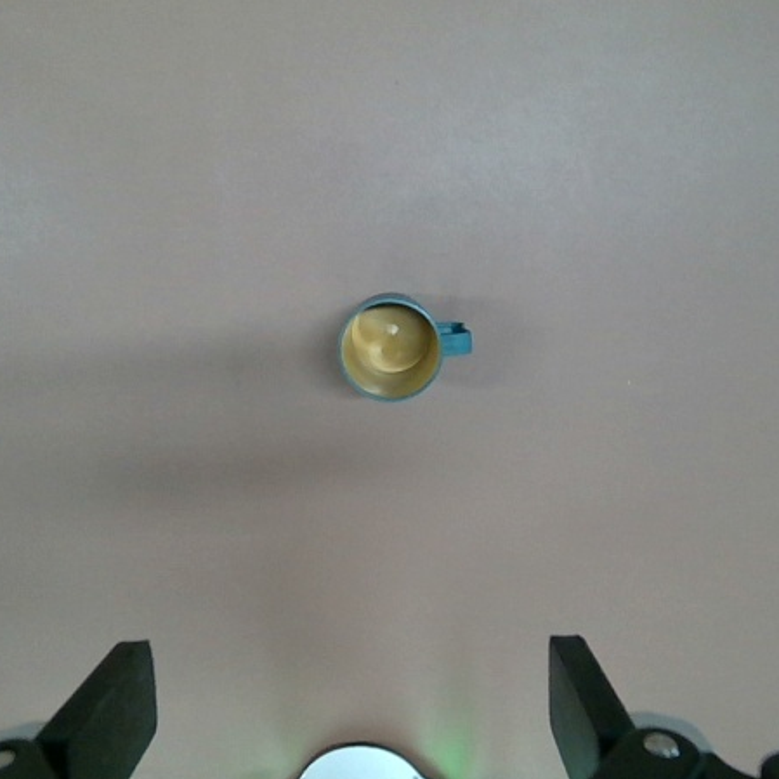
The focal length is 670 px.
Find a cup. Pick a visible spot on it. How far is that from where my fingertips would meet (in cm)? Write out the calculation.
Where the fingertips would meet: pixel (352, 649), depth: about 16.4 cm
Cup: pixel (394, 349), depth: about 60.5 cm
Ahead = object depth - fingertip depth = 60.5 - 16.4 = 44.1 cm
Right of the fingertips: about 0.9 cm
Down from the fingertips: about -11.0 cm
Distance = sqrt(ahead^2 + right^2 + down^2) = sqrt(44.1^2 + 0.9^2 + (-11.0)^2) = 45.5 cm
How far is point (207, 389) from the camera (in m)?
0.63
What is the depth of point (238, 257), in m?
0.60
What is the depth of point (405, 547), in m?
0.67
